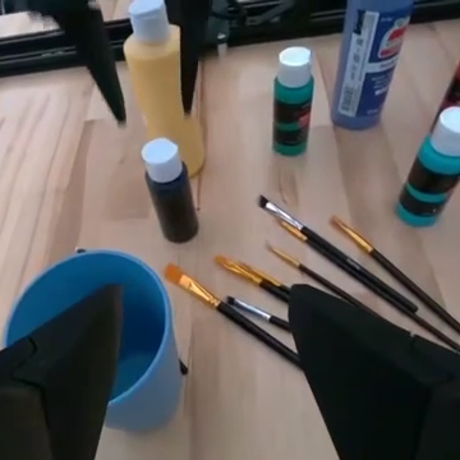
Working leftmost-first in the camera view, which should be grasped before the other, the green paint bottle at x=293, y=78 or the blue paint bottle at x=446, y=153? the green paint bottle
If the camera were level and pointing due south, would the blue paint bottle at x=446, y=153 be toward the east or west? west
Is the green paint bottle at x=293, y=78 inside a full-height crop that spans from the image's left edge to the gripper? no
